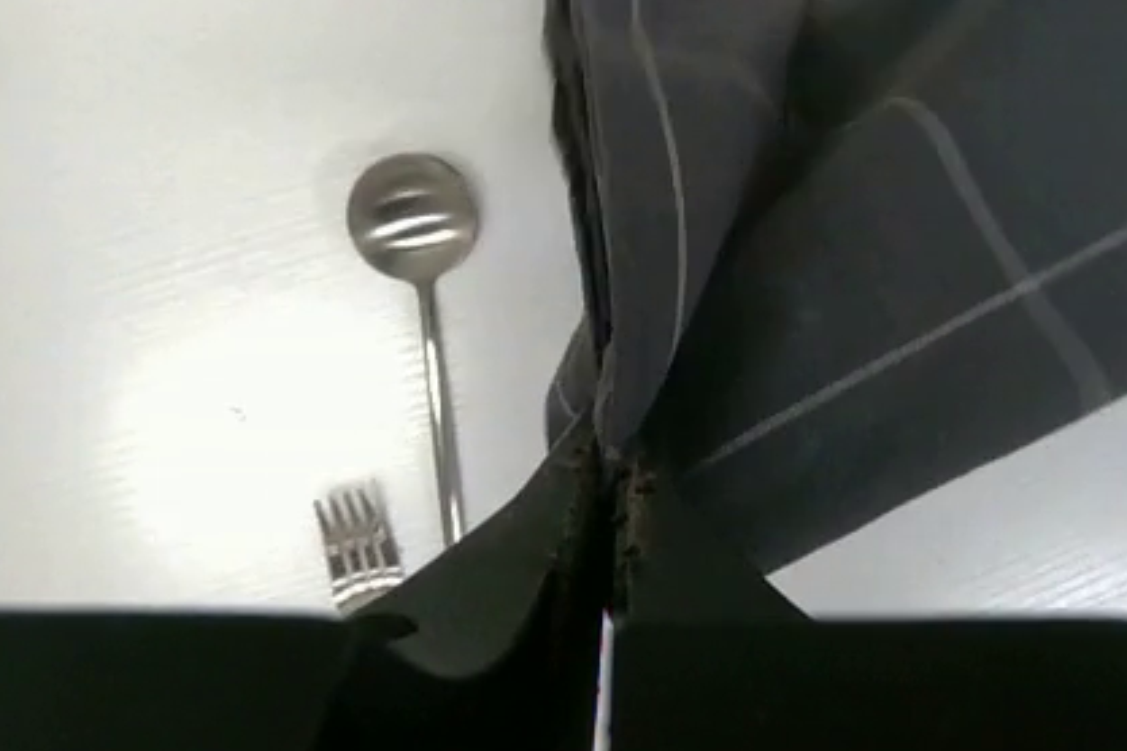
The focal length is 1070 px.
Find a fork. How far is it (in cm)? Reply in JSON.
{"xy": [366, 565], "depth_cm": 42.2}
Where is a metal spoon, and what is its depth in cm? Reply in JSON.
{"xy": [414, 220], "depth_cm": 42.5}
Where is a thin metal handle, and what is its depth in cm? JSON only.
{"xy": [444, 436], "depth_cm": 43.0}
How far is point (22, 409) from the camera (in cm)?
40.7
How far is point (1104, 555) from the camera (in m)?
0.465
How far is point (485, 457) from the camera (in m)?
0.432
